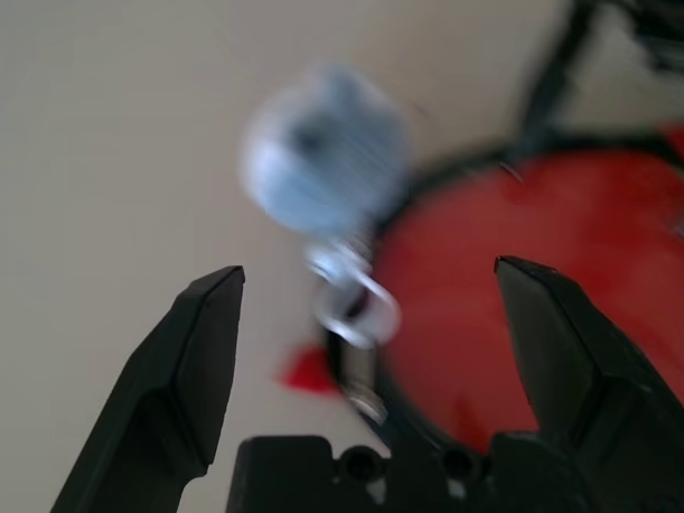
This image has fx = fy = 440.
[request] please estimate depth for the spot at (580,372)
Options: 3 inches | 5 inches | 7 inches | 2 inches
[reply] 3 inches
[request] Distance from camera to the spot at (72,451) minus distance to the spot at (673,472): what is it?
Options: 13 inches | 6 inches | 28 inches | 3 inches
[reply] 6 inches
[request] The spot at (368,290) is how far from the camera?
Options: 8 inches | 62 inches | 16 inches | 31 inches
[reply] 8 inches
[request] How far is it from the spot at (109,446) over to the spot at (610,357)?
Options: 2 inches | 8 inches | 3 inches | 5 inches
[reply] 3 inches
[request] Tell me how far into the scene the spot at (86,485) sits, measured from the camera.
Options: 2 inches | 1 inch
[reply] 2 inches
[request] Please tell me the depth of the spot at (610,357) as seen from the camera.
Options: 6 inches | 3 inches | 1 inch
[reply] 3 inches
